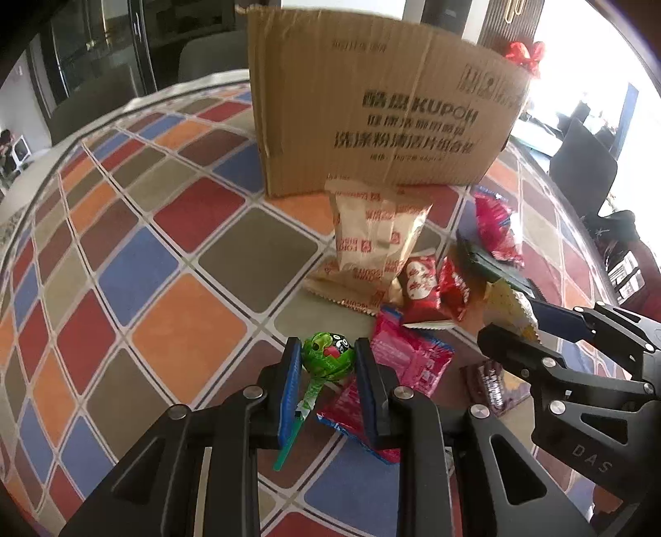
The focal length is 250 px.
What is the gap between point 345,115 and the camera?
0.139 metres

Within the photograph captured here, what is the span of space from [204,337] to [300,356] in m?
0.073

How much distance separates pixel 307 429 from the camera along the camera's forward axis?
12.4cm

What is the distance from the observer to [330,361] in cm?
10.7

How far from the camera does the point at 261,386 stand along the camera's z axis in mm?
82

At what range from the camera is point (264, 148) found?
150 millimetres

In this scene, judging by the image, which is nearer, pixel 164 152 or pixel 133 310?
pixel 133 310

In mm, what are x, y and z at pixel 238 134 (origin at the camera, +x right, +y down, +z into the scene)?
(-105, -173, 252)

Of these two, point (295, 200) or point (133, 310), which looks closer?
point (133, 310)

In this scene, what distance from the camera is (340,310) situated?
0.525ft

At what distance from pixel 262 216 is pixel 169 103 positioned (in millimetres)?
409

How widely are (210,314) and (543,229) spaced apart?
36.1 cm

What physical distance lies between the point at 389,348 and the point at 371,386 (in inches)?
2.26

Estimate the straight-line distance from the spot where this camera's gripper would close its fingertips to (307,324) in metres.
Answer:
0.027

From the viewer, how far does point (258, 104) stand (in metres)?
0.120

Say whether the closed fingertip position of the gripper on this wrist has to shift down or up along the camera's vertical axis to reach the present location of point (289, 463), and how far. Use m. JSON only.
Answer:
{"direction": "down", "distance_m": 0.066}

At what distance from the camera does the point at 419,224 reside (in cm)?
14.3

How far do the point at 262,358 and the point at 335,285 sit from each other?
62 millimetres

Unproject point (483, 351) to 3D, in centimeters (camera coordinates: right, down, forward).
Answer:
(8.7, 3.9, 11.9)

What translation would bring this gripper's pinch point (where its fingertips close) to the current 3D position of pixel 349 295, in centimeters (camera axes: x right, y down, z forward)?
(1.4, -2.6, 2.4)

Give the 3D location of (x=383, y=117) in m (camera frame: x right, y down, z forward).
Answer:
(0.039, -0.112, 0.145)

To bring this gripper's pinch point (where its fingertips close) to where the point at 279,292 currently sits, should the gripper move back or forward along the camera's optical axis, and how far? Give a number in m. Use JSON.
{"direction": "forward", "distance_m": 0.032}

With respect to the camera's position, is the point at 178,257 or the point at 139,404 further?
the point at 178,257

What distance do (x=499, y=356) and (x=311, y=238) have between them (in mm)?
147

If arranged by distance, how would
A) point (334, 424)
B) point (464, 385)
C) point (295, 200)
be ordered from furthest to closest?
1. point (295, 200)
2. point (464, 385)
3. point (334, 424)

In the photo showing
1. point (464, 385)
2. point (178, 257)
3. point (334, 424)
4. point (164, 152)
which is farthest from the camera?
point (164, 152)

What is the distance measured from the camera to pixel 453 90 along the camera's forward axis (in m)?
0.125
